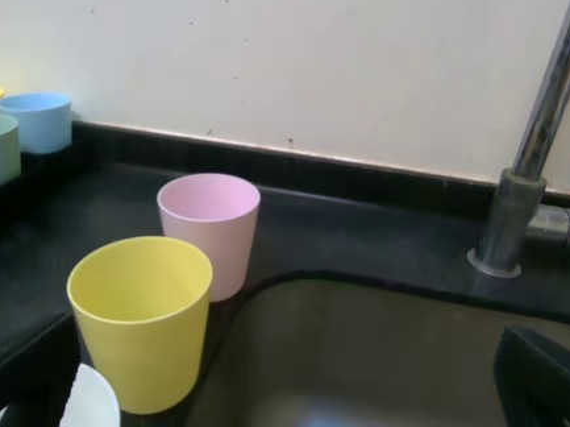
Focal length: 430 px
Query: Along the approach direction, how far is the faucet past the fingertips?
[A] 16.6 inches
[B] 10.3 inches
[C] 6.4 inches
[D] 4.0 inches
Result: [B] 10.3 inches
Query: How much reach is still needed along the approach axis to get level with the pink cup?
[A] 7.0 inches
[B] 12.1 inches
Result: [A] 7.0 inches
Query: I need to line up with the faucet. How far sideways?
[A] right by 8.1 inches
[B] left by 8.1 inches
Result: [A] right by 8.1 inches
Query: Determine the left-right offset of the pink cup from the fingertips.
[A] left by 2.3 inches
[B] right by 2.3 inches
Result: [A] left by 2.3 inches
